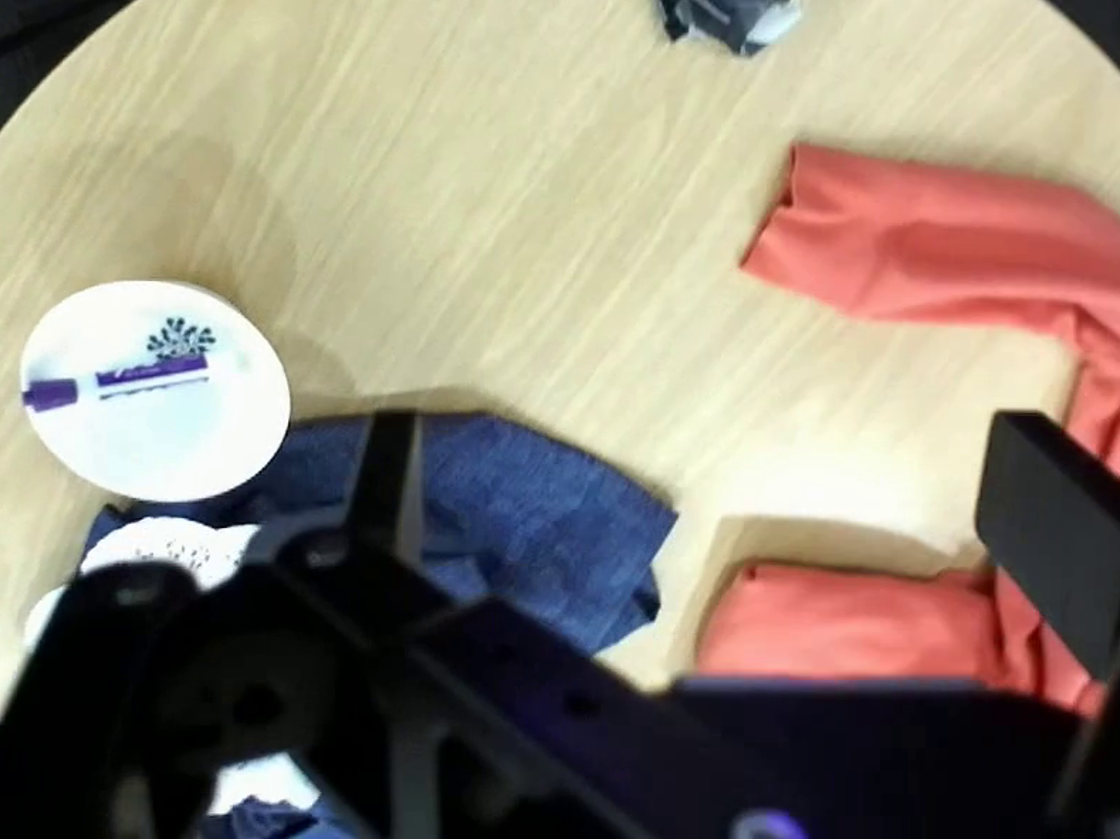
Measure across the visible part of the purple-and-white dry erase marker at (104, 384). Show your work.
Physical size ≈ 10.2 cm
Endpoints: (22, 398), (209, 368)
Size in the image = √((209 - 22)² + (398 - 368)²) = 189 px
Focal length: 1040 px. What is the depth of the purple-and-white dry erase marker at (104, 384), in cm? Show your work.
Depth = focal length × physical size / size in the image = 1040 × 10.2 / 189 = 56.1 cm
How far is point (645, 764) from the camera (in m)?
0.076
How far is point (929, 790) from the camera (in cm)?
8.4
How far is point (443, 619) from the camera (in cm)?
9.6
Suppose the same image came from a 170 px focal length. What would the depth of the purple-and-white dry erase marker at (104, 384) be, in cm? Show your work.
Depth = focal length × physical size / size in the image = 170 × 10.2 / 189 = 9.2 cm
